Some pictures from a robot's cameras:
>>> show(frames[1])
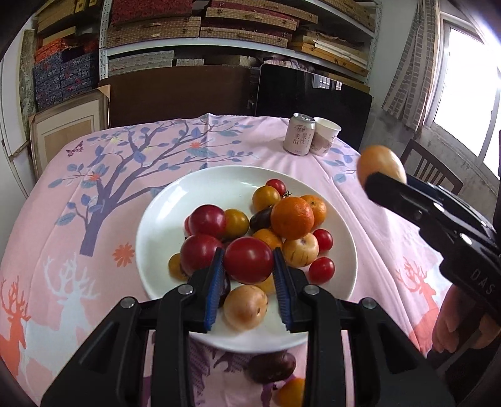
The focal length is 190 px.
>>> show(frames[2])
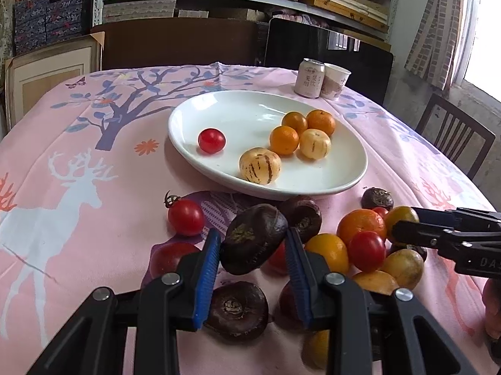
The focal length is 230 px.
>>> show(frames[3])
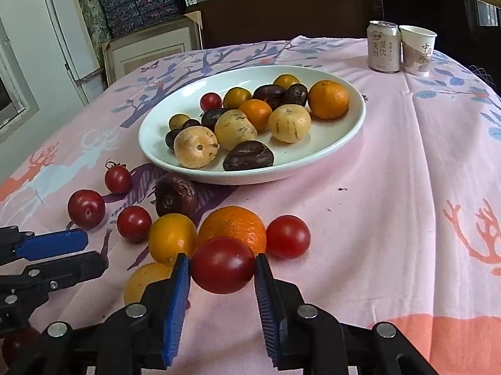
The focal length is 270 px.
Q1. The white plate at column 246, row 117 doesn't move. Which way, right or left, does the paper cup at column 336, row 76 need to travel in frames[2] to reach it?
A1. left

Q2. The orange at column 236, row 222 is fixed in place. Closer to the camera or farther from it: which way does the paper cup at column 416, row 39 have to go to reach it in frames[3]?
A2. closer

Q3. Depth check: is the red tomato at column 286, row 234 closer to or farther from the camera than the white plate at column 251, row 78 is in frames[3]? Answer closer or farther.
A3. closer

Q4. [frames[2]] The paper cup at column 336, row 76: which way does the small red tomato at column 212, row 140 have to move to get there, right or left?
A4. right

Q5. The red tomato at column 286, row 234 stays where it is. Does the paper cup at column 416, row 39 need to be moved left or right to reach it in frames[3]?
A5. left

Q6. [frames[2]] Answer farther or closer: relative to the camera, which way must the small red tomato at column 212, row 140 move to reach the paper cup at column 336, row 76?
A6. farther

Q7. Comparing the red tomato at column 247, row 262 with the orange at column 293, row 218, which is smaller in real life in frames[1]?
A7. red tomato

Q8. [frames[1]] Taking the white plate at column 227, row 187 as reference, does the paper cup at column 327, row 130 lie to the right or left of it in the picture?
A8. right

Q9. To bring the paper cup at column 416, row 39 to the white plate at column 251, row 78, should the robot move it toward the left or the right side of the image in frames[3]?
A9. left

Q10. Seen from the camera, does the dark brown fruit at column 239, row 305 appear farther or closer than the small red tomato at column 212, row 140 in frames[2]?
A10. closer

